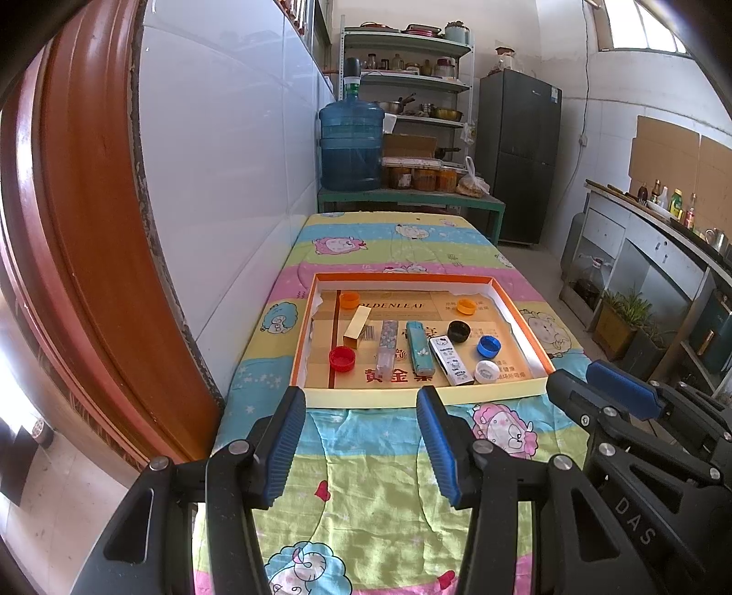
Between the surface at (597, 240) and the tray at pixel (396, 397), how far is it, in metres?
approx 1.533 m
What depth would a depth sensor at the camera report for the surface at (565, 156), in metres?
I'd say 1.582 m.
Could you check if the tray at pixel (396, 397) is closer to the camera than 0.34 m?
yes
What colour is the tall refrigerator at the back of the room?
The refrigerator is a dark grey, almost black.
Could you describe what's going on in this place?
This looks like a home kitchen or storage area, seen from just behind a black gripper with blue pads on its fingers. In front of it, a shallow box lid holding coloured bottle caps and a few small items rests on a colourful cartoon-print cloth. Further back are shelves of pots and jars, a fridge, and a counter with bottles along the right side.
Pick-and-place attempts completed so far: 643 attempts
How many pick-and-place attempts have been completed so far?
643 attempts
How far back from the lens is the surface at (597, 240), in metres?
Approximately 1.062 m.
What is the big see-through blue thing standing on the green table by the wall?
It is a large water cooler bottle with a pump on top.
